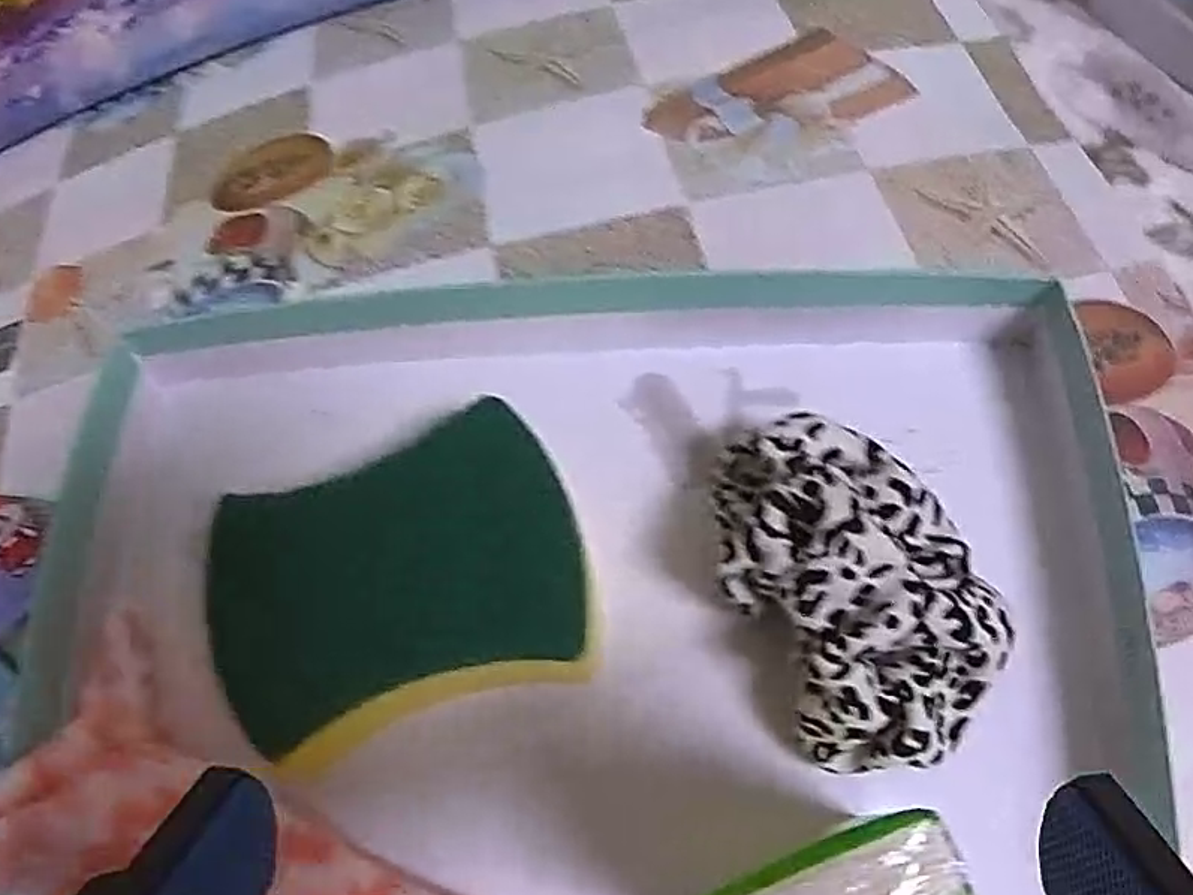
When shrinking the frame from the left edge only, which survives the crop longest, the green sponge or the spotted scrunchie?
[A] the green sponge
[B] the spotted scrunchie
B

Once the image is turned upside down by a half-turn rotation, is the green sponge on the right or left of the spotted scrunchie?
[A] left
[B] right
B

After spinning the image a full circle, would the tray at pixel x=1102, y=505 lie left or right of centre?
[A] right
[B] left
A

